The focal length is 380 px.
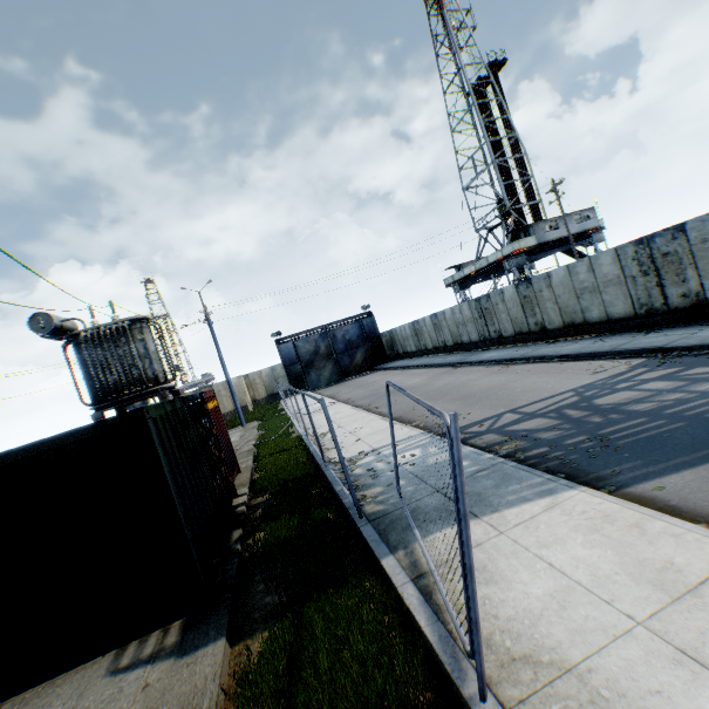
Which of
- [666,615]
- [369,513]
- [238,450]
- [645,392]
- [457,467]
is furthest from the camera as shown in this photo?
[238,450]

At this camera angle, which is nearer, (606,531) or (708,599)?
(708,599)

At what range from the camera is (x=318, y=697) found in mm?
3325

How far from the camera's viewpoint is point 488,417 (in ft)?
34.6

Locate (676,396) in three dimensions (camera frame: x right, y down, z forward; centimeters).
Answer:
(673, 89, 775)

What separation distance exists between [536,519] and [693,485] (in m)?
2.08

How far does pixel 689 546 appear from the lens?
3.64 m

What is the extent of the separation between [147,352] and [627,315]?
1894 cm

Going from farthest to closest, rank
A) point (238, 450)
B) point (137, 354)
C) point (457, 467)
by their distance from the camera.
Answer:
point (238, 450), point (137, 354), point (457, 467)

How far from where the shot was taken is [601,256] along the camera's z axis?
1528cm

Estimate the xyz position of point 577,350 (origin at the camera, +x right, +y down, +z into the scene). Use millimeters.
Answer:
(8741, -127, 14601)

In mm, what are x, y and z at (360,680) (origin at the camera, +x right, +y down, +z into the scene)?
(55, 2928, 3369)

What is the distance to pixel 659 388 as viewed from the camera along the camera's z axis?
8.51 meters

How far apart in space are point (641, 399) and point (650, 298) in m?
8.08

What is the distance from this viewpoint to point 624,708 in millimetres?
2516

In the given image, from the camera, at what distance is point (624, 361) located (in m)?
11.7

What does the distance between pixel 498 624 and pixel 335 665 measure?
5.34 ft

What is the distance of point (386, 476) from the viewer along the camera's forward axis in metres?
8.12

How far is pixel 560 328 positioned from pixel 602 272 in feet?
12.2

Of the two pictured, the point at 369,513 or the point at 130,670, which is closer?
the point at 130,670

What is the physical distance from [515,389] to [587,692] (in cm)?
1073

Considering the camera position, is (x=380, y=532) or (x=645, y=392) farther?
(x=645, y=392)

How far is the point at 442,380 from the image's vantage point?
19.4 meters
